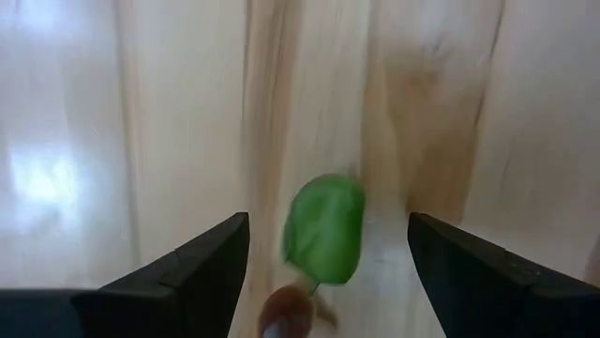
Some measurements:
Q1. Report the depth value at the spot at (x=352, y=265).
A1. I'd say 10.4 cm.

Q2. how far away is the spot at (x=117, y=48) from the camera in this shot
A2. Roughly 12.4 cm from the viewpoint.

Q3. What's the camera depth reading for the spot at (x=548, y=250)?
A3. I'd say 10.8 cm.

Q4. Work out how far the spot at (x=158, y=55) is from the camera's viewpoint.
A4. Close to 12.1 cm.

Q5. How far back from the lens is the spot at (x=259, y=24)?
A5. Around 10.9 cm.

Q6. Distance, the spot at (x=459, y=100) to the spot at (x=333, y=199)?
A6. Around 5.4 cm, point to point.

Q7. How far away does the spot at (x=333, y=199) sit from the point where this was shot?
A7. Looks like 10.1 cm.

